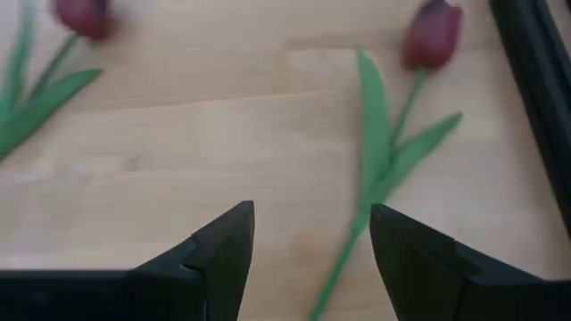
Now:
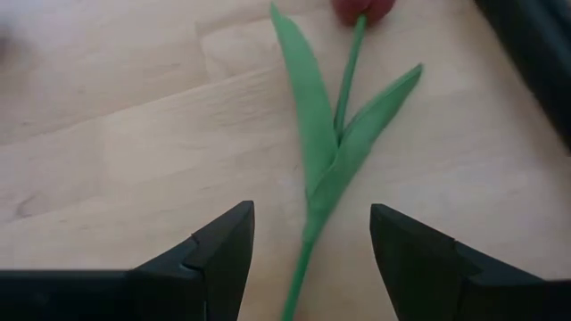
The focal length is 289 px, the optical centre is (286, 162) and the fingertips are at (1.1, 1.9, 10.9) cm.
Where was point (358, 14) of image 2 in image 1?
[419, 63]
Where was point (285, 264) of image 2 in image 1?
[333, 244]
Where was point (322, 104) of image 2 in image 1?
[382, 131]
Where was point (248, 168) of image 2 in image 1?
[315, 168]
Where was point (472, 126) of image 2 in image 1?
[489, 168]
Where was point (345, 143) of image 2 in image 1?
[395, 163]
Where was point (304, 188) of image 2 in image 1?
[358, 192]
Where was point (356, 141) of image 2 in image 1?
[402, 164]
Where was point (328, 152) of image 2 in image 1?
[380, 167]
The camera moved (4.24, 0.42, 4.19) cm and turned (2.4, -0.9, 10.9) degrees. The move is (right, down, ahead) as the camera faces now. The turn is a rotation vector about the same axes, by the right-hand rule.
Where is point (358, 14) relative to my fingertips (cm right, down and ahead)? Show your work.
Same point in image 1: (419, 63)
Lens distortion: small
With the camera's turn undone = (419, 63) rotated by (-2.4, 0.9, -10.9) degrees = (403, 52)
Shift in x = 403 - 358 = 45 px
Pixels from centre = 403 - 286 = 117 px
Depth = (focal length * move right - pixels from centre * move ahead) / shift = (289 * 4.24 - 117 * 4.19) / 45 = (1225.36 - 490.23) / 45 = 735.13 / 45 = 16.3 cm
Right of the camera = (x - centre x) * depth / focal length = (358 - 286) * 16.3 / 289 = 4.1 cm
Down from the camera = (y - centre y) * depth / focal length = (14 - 162) * 16.3 / 289 = -8.3 cm
From the fingertips = (right, down, depth) - fingertips = (4.1, -8.3, 16.3) - (1.1, 1.9, 10.9) = (3.0, -10.2, 5.4) cm
Between the fingers? no
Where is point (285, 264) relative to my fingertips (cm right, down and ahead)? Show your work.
Same point in image 1: (333, 244)
Lens distortion: small
With the camera's turn undone = (333, 244) rotated by (-2.4, 0.9, -10.9) degrees = (354, 246)
Shift in x = 354 - 285 = 69 px
Pixels from centre = 354 - 286 = 68 px
Depth = (focal length * move right - pixels from centre * move ahead) / shift = (289 * 4.24 - 68 * 4.19) / 69 = (1225.36 - 284.92) / 69 = 940.44 / 69 = 13.6 cm
Right of the camera = (x - centre x) * depth / focal length = (285 - 286) * 13.6 / 289 = 0.0 cm
Down from the camera = (y - centre y) * depth / focal length = (264 - 162) * 13.6 / 289 = 4.8 cm
From the fingertips = (right, down, depth) - fingertips = (0.0, 4.8, 13.6) - (1.1, 1.9, 10.9) = (-1.1, 2.9, 2.7) cm
Between the fingers? no
